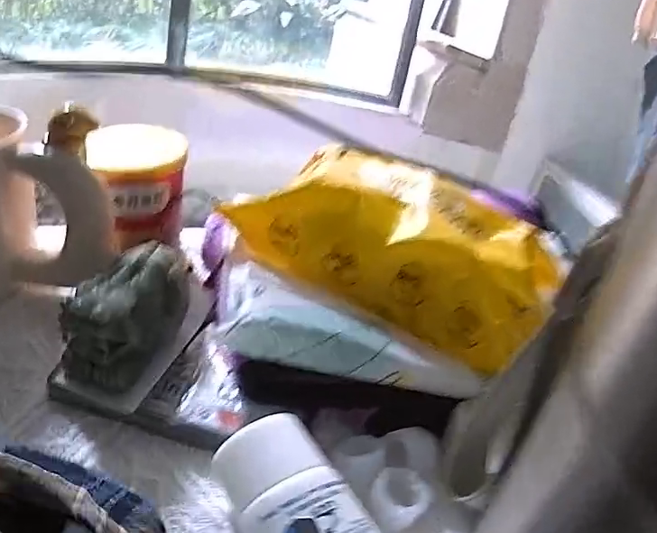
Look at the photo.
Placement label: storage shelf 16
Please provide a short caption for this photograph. Assorted household items crowd a sunlit surface beside a window.
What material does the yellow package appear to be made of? The yellow package appears to be made of thin, flexible plastic.
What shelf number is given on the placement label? Shelf 16
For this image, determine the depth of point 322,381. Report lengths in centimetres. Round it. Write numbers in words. Twenty centimetres
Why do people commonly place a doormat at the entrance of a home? A doormat allows people to wipe dirt and moisture from their shoes before entering.
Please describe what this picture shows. The picture shows a cluttered surface near a window, with a yellow package, a light-coloured mug, a red and yellow tub, a dark greenish lumpy object and several white containers.
